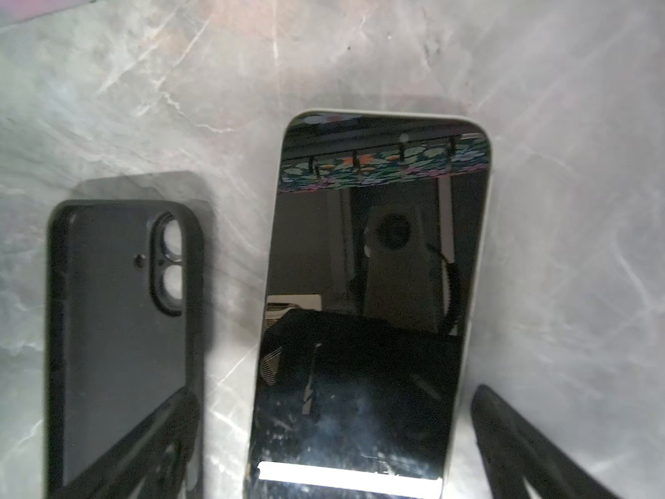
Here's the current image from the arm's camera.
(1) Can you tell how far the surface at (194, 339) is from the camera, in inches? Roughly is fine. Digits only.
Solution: 4
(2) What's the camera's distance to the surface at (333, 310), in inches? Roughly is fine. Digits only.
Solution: 4
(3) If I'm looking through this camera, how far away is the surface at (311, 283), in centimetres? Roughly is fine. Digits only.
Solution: 10
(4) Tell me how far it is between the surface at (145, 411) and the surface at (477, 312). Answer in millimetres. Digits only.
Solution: 141
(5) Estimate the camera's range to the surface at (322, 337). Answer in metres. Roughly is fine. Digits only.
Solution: 0.10
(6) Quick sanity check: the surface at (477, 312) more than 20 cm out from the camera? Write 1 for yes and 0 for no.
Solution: 0
